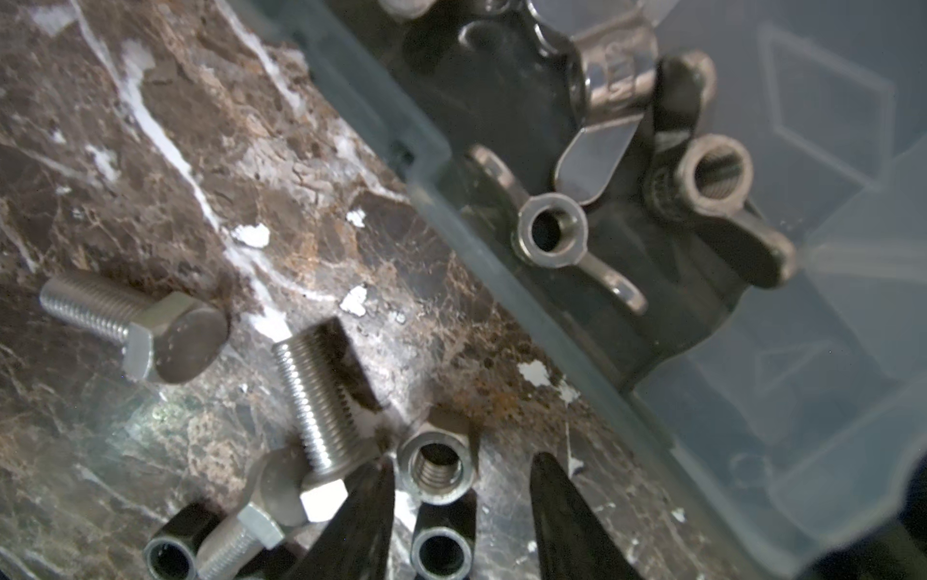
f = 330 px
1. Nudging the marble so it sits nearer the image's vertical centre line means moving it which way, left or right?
right
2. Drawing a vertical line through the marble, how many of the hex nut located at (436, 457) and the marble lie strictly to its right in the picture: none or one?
one
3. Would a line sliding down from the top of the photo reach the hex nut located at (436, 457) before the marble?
no
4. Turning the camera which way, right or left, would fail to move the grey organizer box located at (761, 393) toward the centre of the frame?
left
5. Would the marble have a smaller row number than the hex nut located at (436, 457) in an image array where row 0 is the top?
yes
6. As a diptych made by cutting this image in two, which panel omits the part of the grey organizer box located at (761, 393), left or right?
left
